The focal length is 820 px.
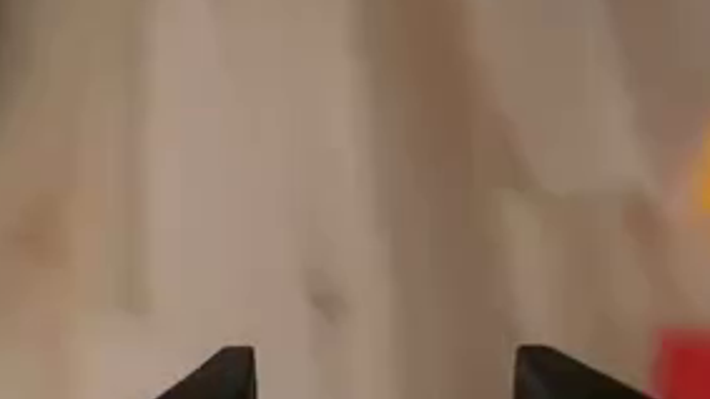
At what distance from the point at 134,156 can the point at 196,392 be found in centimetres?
18.0

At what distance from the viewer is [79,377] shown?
0.226m

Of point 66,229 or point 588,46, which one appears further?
point 588,46

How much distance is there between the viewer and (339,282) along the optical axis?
0.238 metres

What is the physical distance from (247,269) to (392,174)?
5.4 cm

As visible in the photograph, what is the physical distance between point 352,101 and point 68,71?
9.6 centimetres

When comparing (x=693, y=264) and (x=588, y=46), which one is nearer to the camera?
(x=693, y=264)

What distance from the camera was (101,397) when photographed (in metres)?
0.223

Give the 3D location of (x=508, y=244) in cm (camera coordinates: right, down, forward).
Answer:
(4.5, 1.4, 24.3)

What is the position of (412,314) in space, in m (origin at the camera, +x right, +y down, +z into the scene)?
(0.016, 0.033, 0.234)

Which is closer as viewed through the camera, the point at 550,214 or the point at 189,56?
the point at 550,214

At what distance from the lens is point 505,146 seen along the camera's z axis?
25.7 centimetres

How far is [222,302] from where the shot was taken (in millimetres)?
235

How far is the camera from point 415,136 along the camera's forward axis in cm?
25.9

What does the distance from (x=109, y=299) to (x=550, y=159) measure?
140 millimetres

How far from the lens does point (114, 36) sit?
0.903 feet

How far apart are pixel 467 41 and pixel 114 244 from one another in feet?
0.432

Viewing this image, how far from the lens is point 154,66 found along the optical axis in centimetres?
27.0

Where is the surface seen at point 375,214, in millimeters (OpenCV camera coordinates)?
(6, 5, 247)

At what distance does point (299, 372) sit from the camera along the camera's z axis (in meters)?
0.227

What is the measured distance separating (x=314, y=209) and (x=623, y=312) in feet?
0.309
